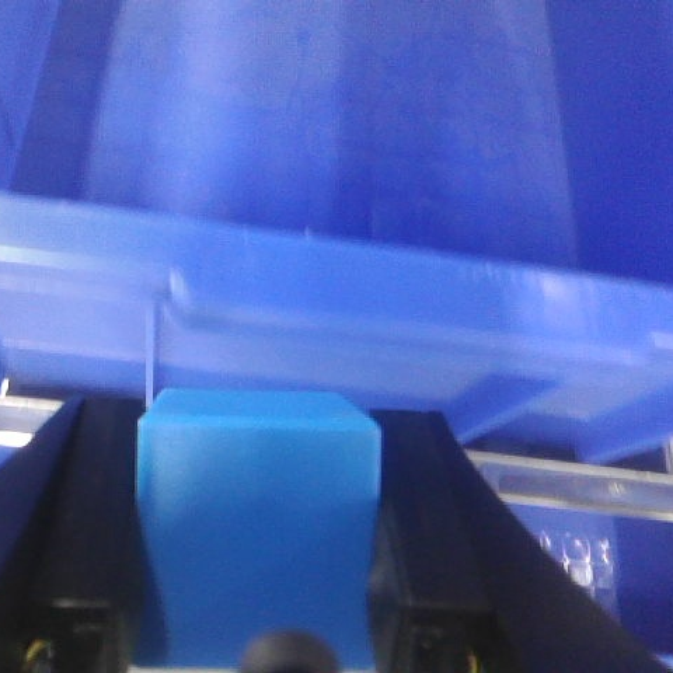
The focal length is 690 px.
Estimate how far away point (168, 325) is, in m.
0.23
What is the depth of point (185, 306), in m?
0.17
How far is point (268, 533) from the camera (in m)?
0.10
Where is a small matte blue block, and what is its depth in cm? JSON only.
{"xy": [260, 483], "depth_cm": 9.5}
